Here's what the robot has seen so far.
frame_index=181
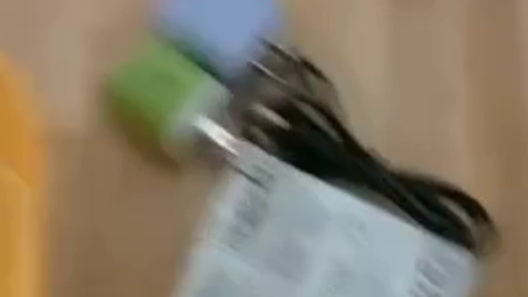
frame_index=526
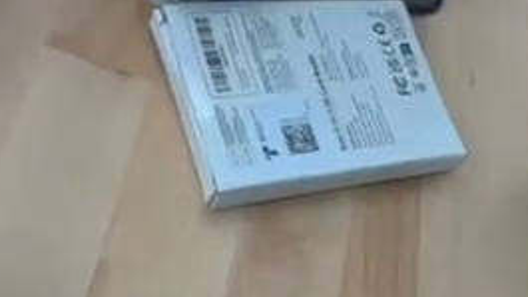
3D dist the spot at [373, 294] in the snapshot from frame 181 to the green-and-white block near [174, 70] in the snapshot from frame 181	121 millimetres
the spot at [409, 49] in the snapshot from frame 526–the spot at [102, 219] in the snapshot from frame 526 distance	161 millimetres
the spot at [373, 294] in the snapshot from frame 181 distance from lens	263 millimetres
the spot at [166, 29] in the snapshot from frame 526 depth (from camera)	270 millimetres
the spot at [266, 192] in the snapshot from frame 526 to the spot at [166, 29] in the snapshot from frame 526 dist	79 millimetres
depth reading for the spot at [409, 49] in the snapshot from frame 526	303 millimetres
